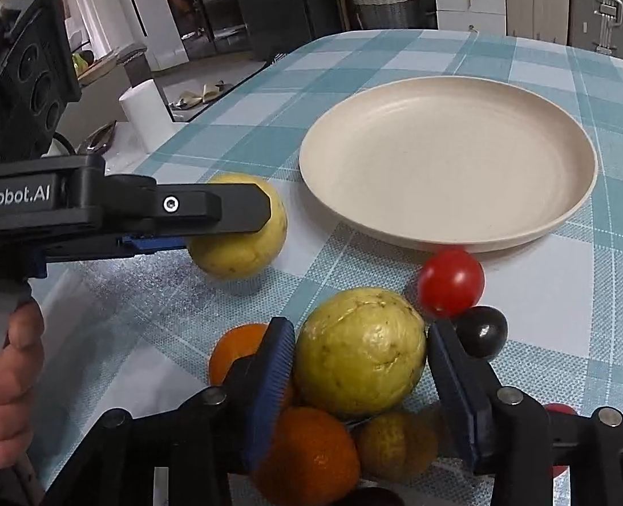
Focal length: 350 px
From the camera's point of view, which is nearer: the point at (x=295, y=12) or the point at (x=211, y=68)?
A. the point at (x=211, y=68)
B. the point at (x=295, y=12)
B
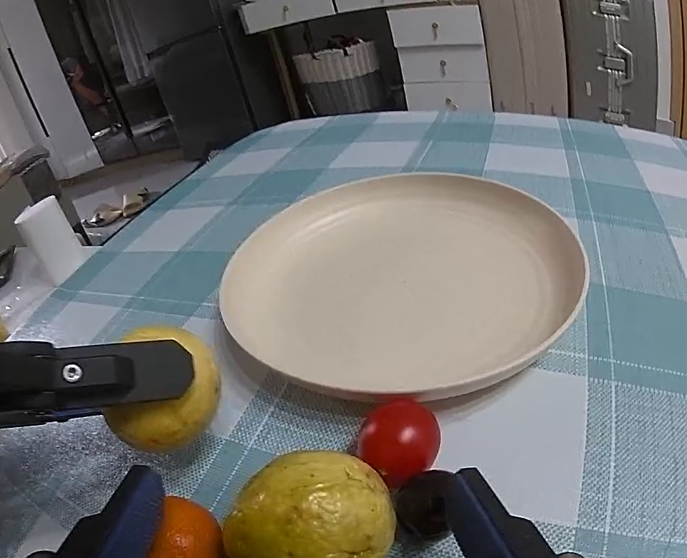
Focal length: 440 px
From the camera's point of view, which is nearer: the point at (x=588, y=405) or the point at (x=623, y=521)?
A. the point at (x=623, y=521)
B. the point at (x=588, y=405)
A
